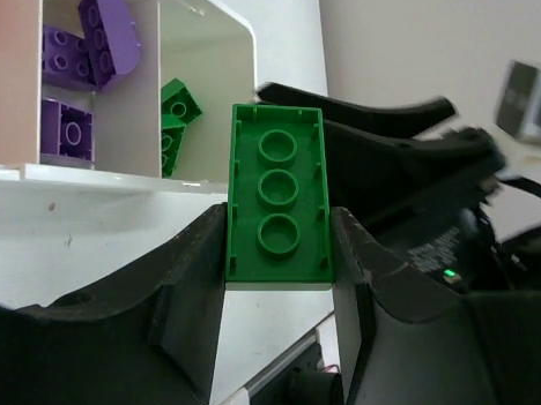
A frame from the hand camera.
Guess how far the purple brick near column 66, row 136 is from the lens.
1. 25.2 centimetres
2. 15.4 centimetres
1. 25.2 centimetres

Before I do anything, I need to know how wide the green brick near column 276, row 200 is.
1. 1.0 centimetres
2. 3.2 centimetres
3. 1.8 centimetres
2. 3.2 centimetres

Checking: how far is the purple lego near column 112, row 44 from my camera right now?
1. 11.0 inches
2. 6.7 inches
1. 11.0 inches

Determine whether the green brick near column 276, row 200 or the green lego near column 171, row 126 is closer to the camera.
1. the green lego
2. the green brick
2. the green brick

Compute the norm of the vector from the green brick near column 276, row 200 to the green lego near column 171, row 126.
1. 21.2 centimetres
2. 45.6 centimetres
1. 21.2 centimetres

